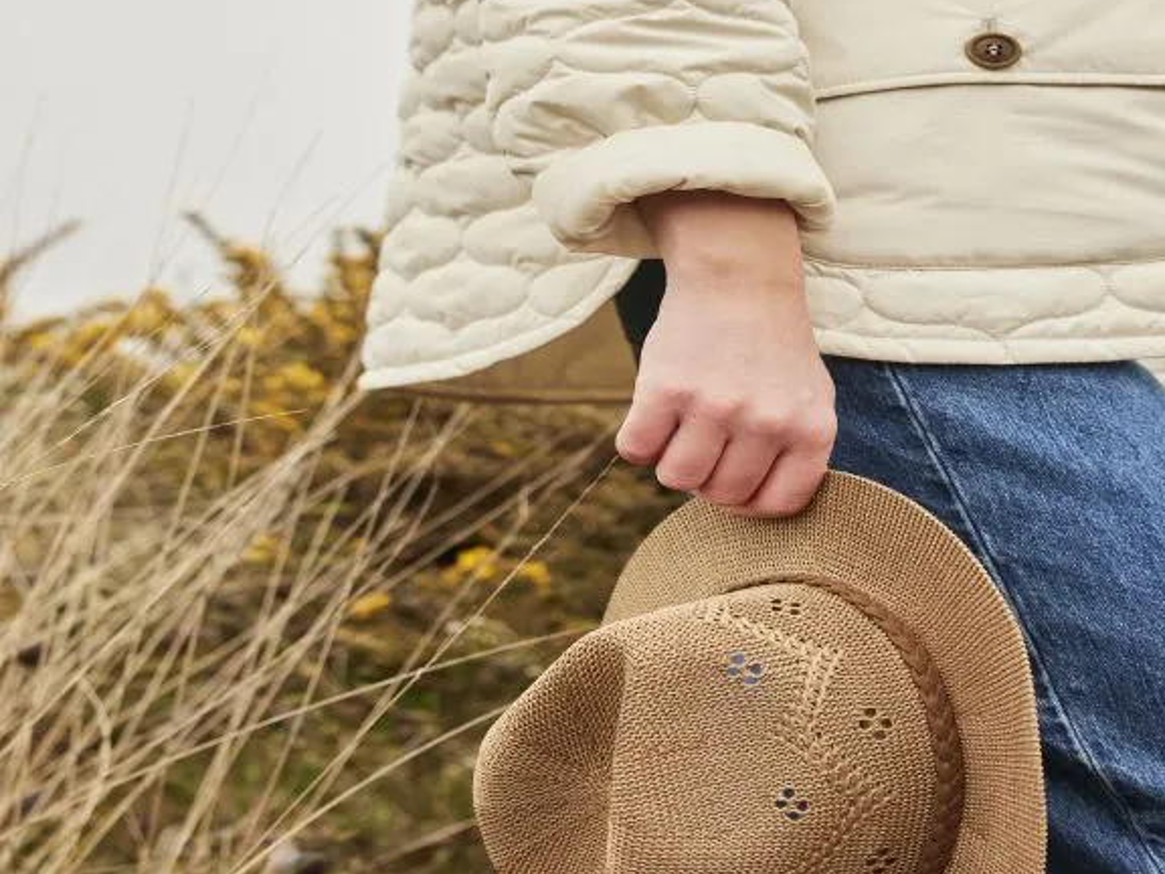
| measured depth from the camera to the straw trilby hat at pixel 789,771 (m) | 1.3 |
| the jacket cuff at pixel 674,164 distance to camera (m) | 1.2 |
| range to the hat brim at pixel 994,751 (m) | 1.3 |
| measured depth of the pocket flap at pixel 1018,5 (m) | 1.3 |
